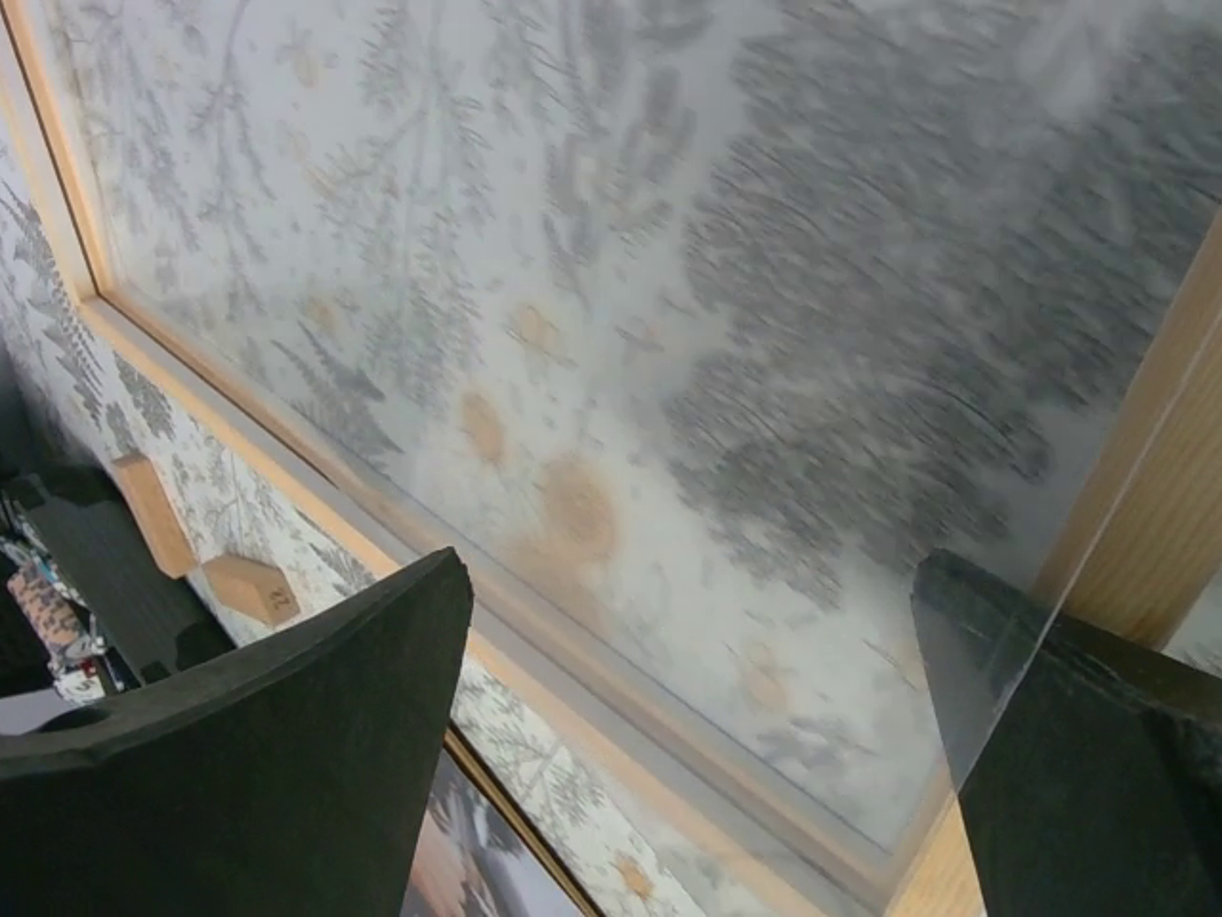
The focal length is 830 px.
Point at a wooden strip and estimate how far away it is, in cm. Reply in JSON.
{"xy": [132, 469], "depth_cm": 46.9}
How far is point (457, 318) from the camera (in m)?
0.220
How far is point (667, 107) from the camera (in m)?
0.151
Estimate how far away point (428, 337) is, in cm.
23.3
